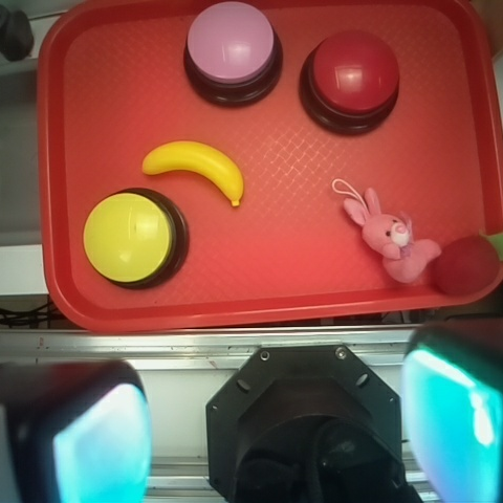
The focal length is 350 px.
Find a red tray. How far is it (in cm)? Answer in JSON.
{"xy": [279, 257], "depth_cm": 29.5}
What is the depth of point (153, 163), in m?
0.283
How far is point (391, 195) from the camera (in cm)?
29.9
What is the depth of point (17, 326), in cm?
28.7
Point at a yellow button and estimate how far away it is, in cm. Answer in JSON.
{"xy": [128, 240], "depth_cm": 26.2}
